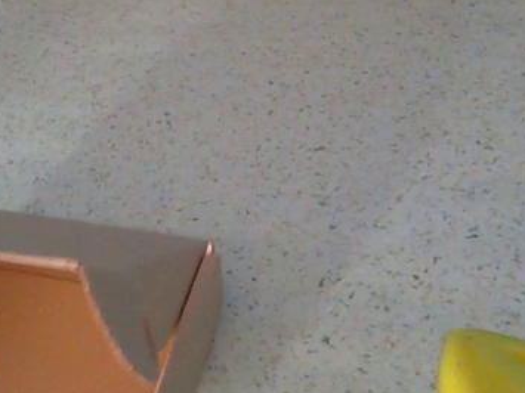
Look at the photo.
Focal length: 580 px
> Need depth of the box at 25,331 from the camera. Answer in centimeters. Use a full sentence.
From the viewpoint of this photo, the box at 25,331 is 29.6 cm away.
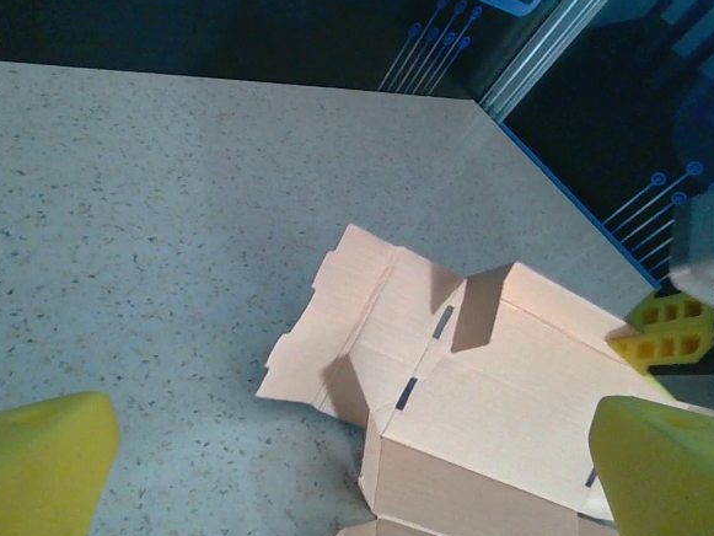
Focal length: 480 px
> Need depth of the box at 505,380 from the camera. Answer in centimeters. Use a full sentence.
From the viewpoint of this photo, the box is 27.3 cm away.
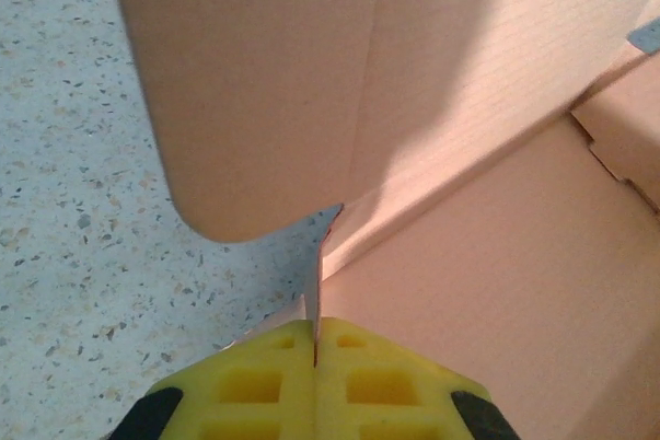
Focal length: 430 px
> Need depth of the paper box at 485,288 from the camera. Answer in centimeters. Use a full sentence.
From the viewpoint of this photo, the paper box at 485,288 is 14.3 cm away.
